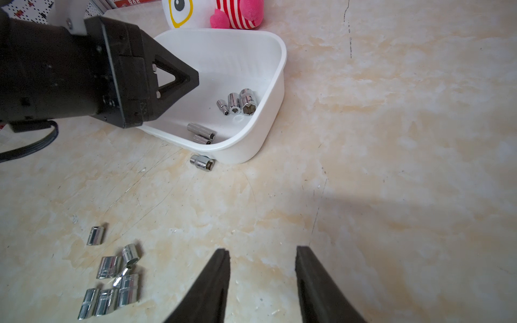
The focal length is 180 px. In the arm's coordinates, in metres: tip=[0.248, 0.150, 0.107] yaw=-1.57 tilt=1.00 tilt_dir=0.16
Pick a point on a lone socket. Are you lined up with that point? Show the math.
Lone socket: pixel (202, 162)
Where the gripper would land if it went straight down: (284, 266)
Error right in the picture ≈ -0.098 m
Error up in the picture ≈ 0.109 m
Picture right, in the arm's axes = (cos(yaw), sin(yaw)) = (cos(-1.57), sin(-1.57)) = (0.001, -1.000)
Picture up, in the arm's axes = (-sin(yaw), cos(yaw)) = (1.000, 0.001)
Move = error right × picture right + error up × picture up = -0.098 × (0.001, -1.000) + 0.109 × (1.000, 0.001) = (0.109, 0.098) m
New position = tip + move = (0.248, 0.150) + (0.109, 0.098) = (0.357, 0.248) m
Distance to move = √(0.109² + 0.098²) = 0.147 m
Lined up (within 0.02 m)? 0.147 ≥ 0.02, so no
